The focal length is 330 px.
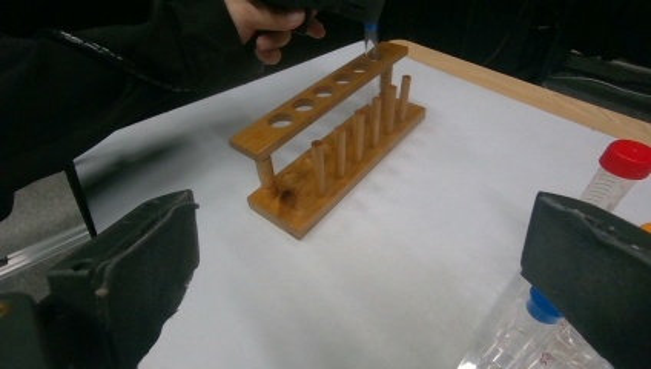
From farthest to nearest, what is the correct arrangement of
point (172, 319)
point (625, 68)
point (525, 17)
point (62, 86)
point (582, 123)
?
point (625, 68) → point (525, 17) → point (582, 123) → point (62, 86) → point (172, 319)

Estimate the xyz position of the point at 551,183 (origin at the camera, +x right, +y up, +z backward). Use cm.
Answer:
(22.5, 0.0, -32.8)

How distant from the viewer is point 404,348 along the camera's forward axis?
0.736ft

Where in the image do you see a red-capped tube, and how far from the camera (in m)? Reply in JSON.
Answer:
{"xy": [624, 165], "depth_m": 0.165}

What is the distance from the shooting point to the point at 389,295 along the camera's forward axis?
0.25 meters

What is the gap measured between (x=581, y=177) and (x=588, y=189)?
0.17 m

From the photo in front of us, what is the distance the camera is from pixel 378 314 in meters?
0.24

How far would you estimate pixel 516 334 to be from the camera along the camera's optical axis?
22.5 cm

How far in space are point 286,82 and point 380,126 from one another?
21.1cm

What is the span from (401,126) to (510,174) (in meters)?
0.12

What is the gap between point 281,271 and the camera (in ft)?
0.90

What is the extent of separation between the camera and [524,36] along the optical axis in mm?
1347

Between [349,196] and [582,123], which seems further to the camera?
[582,123]

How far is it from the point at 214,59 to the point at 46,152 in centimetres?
16.9

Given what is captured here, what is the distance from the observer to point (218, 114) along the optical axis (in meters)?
0.47

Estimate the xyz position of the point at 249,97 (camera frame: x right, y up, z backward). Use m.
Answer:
(-0.112, 0.128, -0.495)

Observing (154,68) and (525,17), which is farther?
(525,17)

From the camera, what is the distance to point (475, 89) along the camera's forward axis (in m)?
0.47
